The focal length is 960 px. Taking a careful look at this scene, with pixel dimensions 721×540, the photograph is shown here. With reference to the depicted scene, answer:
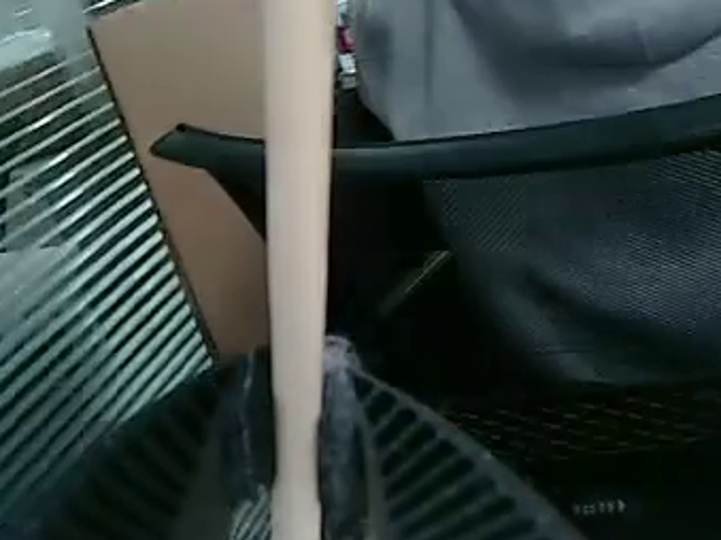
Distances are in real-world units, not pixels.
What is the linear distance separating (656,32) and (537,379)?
0.933ft

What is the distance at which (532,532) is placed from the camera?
0.098 meters

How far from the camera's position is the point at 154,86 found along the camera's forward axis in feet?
3.463

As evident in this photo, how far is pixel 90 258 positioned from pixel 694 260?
2.496 ft

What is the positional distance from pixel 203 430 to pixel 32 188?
1.071 metres

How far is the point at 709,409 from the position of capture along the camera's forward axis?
0.736 metres

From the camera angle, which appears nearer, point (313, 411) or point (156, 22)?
point (313, 411)

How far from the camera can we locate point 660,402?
74.9 centimetres

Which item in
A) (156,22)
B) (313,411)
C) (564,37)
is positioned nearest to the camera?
(313,411)

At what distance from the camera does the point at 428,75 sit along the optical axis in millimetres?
826

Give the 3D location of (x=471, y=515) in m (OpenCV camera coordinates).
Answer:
(0.011, 0.025, 0.101)

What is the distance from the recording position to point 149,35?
3.468 ft

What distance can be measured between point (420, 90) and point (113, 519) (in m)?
0.762

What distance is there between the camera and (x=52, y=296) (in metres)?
1.119

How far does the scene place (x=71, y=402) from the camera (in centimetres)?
112.7

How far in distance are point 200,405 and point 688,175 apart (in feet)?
1.893

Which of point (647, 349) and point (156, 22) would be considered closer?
point (647, 349)

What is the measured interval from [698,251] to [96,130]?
2.656 ft

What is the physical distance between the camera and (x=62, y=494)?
0.329 ft

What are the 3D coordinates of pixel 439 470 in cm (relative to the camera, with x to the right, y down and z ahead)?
(0.9, 2.2, 10.8)

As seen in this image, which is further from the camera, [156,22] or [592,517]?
[156,22]

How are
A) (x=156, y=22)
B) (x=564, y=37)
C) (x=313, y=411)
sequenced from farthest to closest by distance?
(x=156, y=22) > (x=564, y=37) > (x=313, y=411)

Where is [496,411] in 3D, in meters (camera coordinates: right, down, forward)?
(0.113, 0.117, 0.815)
